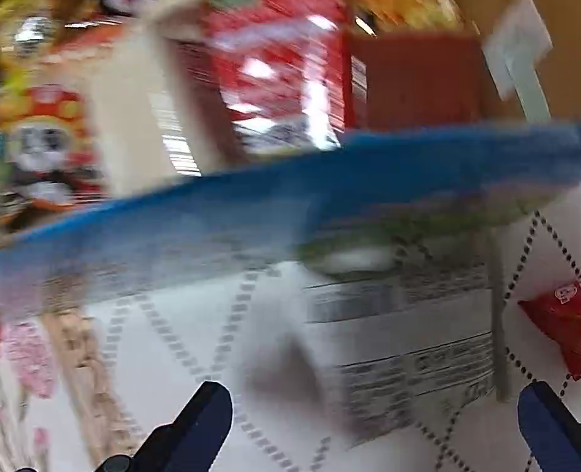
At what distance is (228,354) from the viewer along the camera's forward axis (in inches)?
5.86

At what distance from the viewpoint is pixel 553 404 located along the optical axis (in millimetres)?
74

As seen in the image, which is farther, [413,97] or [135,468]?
[413,97]

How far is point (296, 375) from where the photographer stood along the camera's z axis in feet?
0.469

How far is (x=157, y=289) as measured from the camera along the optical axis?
15.1 centimetres

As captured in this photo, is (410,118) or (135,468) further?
(410,118)

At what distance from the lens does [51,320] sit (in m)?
0.166

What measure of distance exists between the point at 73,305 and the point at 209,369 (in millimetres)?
71

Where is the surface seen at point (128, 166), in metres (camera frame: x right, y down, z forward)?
(-0.051, -0.022, 0.111)

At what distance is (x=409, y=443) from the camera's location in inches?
5.26

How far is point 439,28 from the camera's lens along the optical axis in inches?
5.09

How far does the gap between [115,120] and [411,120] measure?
10.1 cm

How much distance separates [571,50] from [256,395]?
0.546 feet

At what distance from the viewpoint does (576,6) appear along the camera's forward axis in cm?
7.3

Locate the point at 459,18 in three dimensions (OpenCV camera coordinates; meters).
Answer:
(0.064, -0.094, 0.131)

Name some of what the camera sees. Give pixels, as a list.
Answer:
- white packet [402, 345]

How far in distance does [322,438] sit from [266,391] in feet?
0.098
